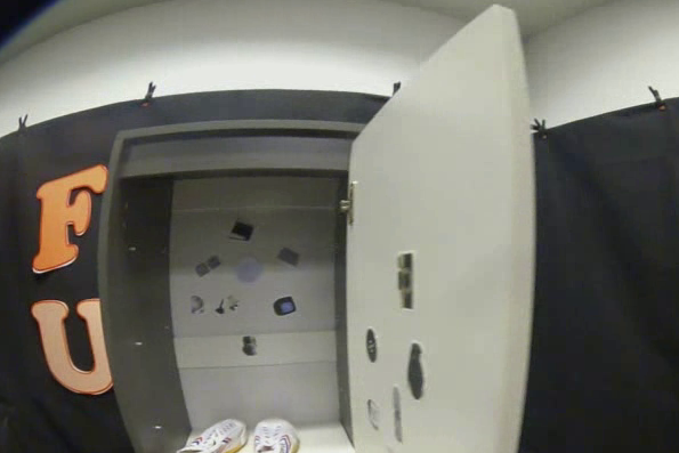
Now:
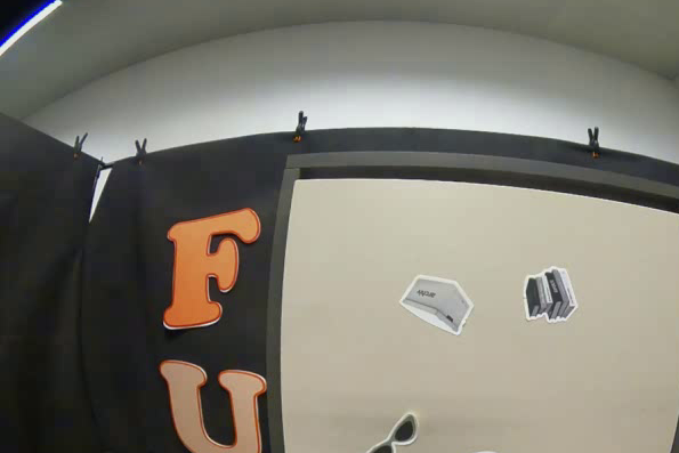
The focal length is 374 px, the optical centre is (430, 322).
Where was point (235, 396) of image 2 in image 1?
[91, 323]
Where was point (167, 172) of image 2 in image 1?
[39, 141]
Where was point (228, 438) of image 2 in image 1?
[88, 364]
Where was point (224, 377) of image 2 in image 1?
[81, 307]
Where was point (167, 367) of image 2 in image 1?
[37, 308]
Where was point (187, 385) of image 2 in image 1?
[53, 320]
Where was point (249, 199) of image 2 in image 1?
[101, 156]
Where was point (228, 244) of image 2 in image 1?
[83, 196]
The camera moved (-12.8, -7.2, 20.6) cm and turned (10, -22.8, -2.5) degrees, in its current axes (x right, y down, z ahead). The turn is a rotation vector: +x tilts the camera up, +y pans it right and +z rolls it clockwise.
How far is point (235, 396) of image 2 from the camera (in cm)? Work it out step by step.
Match in image 1: (91, 323)
Lens distortion: too large to triangulate
Estimated depth ≈ 76.0 cm
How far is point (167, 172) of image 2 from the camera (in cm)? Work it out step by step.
Match in image 1: (39, 141)
Lens distortion: too large to triangulate
Estimated depth ≈ 82.2 cm
